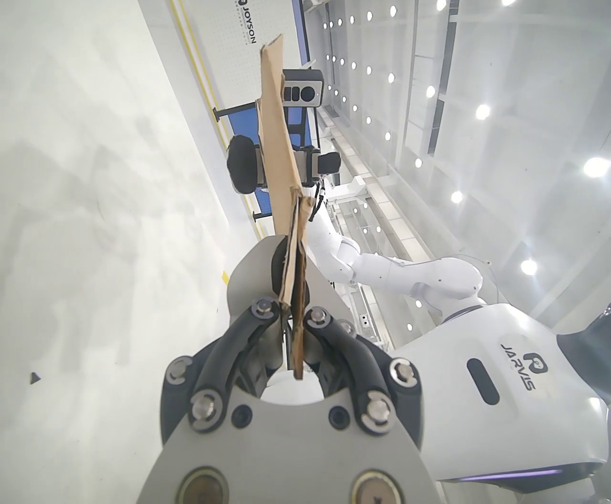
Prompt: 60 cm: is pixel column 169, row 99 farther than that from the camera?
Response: No.

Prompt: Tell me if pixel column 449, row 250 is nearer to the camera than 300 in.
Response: Yes.

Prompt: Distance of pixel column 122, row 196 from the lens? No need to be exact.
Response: 27 cm.

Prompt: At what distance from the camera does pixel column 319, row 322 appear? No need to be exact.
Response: 9 cm.

